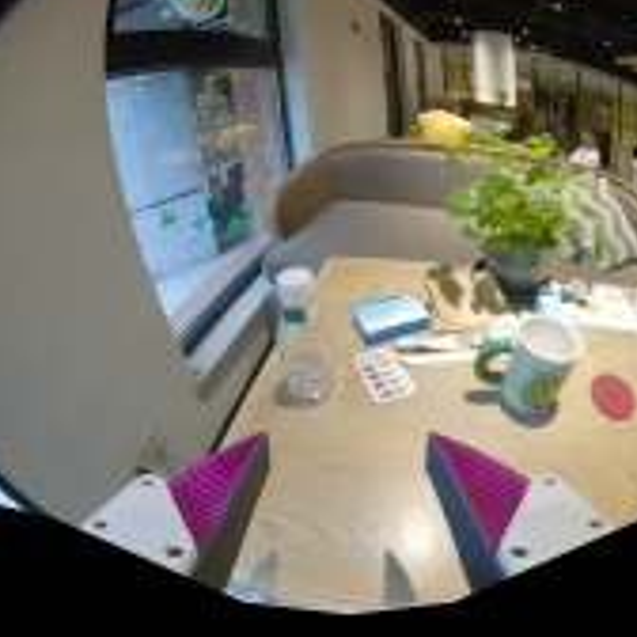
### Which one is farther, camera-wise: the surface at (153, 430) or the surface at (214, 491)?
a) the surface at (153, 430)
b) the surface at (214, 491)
a

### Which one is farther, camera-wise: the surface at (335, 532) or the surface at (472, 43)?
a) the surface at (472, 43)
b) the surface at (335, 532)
a

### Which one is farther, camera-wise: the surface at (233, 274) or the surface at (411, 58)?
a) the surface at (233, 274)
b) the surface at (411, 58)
b

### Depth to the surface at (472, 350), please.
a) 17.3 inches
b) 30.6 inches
a

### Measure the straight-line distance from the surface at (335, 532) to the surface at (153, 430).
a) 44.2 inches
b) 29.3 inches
b

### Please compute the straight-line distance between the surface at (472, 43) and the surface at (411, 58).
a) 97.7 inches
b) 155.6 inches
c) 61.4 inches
c

